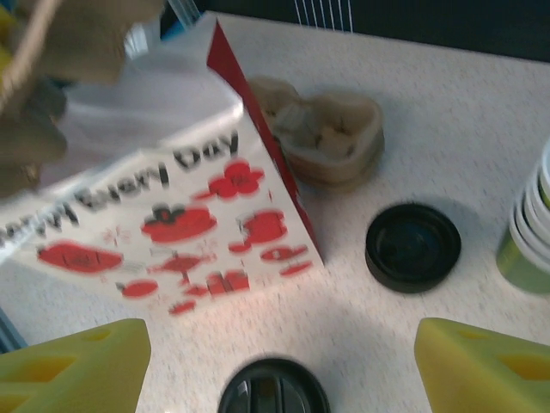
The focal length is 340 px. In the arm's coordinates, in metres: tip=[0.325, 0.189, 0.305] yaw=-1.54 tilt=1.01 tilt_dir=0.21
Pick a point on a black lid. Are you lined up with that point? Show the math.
Black lid: at (413, 241)
Spot straight below the gripper: (360, 384)
Offset right in the image ≈ 0.073 m
Offset up in the image ≈ 0.130 m
Image right, in the arm's axes = (cos(yaw), sin(yaw)) = (cos(-1.54), sin(-1.54)) = (0.031, -1.000)
Image up, in the arm's axes = (-sin(yaw), cos(yaw)) = (1.000, 0.031)
Move = offset right × image right + offset up × image up = 0.073 × (0.031, -1.000) + 0.130 × (1.000, 0.031) = (0.132, -0.069) m
Target = tip + move = (0.325, 0.189) + (0.132, -0.069) = (0.457, 0.120) m
Length of the move = √(0.132² + (-0.069)²) = 0.149 m
Lined up (within 0.02 m)? 0.149 ≥ 0.02, so no
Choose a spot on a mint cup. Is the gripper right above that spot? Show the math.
Mint cup: at (526, 268)
Spot straight below the gripper: (360, 384)
Offset right in the image ≈ 0.152 m
Offset up in the image ≈ 0.080 m
Image right, in the arm's axes = (cos(yaw), sin(yaw)) = (cos(-1.54), sin(-1.54)) = (0.031, -1.000)
Image up, in the arm's axes = (-sin(yaw), cos(yaw)) = (1.000, 0.031)
Move = offset right × image right + offset up × image up = 0.152 × (0.031, -1.000) + 0.080 × (1.000, 0.031) = (0.085, -0.150) m
Target = tip + move = (0.325, 0.189) + (0.085, -0.150) = (0.410, 0.039) m
Length of the move = √(0.085² + (-0.150)²) = 0.172 m
Lined up (within 0.02 m)? 0.172 ≥ 0.02, so no
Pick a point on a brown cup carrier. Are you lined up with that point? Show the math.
Brown cup carrier: at (329, 133)
Spot straight below the gripper: (360, 384)
Offset right in the image ≈ 0.001 m
Offset up in the image ≈ 0.280 m
Image right, in the arm's axes = (cos(yaw), sin(yaw)) = (cos(-1.54), sin(-1.54)) = (0.031, -1.000)
Image up, in the arm's axes = (-sin(yaw), cos(yaw)) = (1.000, 0.031)
Move = offset right × image right + offset up × image up = 0.001 × (0.031, -1.000) + 0.280 × (1.000, 0.031) = (0.280, 0.008) m
Target = tip + move = (0.325, 0.189) + (0.280, 0.008) = (0.605, 0.197) m
Length of the move = √(0.280² + 0.008²) = 0.280 m
Lined up (within 0.02 m)? 0.280 ≥ 0.02, so no
